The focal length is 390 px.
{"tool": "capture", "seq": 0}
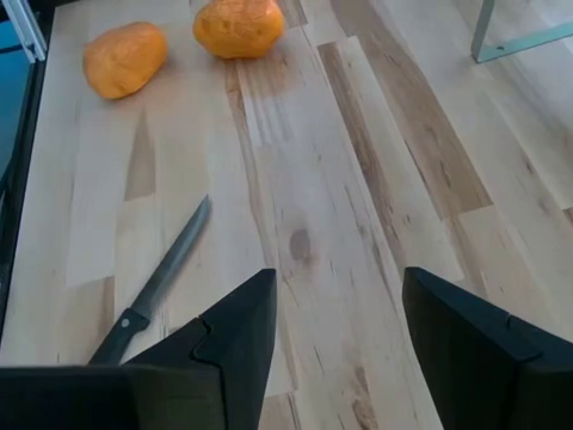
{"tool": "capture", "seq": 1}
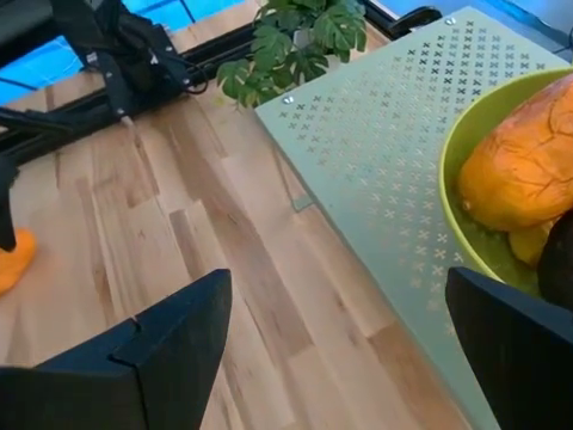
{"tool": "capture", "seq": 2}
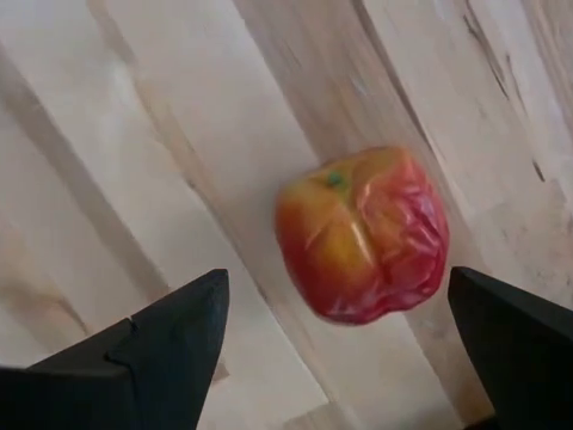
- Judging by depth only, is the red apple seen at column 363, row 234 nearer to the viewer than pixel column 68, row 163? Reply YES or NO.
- YES
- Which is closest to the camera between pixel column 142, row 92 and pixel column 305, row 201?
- From the camera's viewpoint, the closer of pixel column 142, row 92 and pixel column 305, row 201 is pixel column 305, row 201.
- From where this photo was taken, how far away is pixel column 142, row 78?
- Pixel column 142, row 78 appears at a camera distance of 16.1 centimetres.
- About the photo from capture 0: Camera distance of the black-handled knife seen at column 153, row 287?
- The black-handled knife seen at column 153, row 287 has a depth from the camera of 30.8 centimetres.
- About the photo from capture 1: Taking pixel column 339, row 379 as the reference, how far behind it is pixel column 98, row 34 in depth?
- Pixel column 98, row 34 is farther from the camera than pixel column 339, row 379 by 16.2 centimetres.
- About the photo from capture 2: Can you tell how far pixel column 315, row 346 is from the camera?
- Pixel column 315, row 346 has a depth from the camera of 19.2 centimetres.
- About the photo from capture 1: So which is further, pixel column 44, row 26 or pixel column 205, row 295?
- Depth comparison of pixel column 44, row 26 and pixel column 205, row 295: the farther is pixel column 44, row 26.
